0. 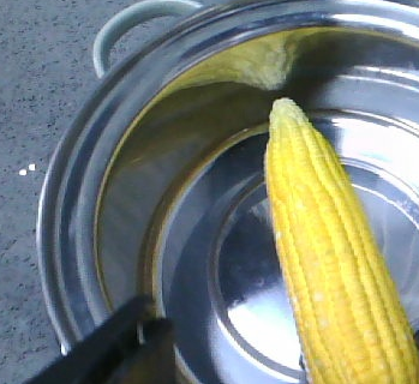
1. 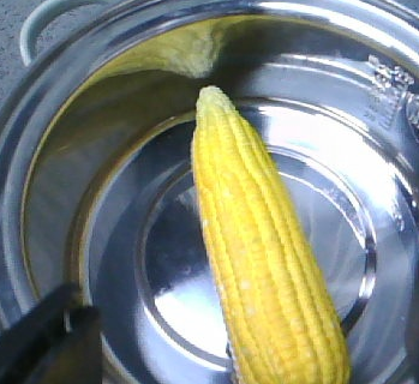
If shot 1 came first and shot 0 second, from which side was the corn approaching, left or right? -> left
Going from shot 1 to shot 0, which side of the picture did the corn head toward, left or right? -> right
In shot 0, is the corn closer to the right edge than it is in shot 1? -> yes
